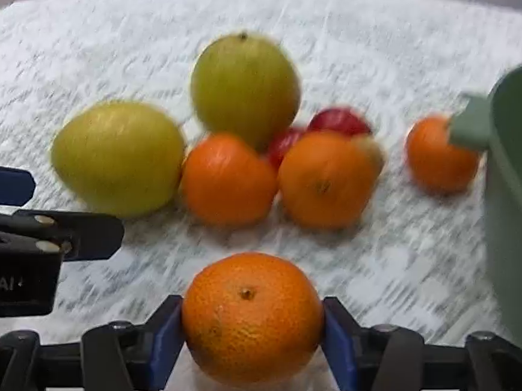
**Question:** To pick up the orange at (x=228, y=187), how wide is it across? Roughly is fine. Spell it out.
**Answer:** five centimetres

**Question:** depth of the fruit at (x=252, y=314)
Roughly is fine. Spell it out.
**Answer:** twelve centimetres

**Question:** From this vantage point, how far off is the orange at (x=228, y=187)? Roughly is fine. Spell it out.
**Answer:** twenty centimetres

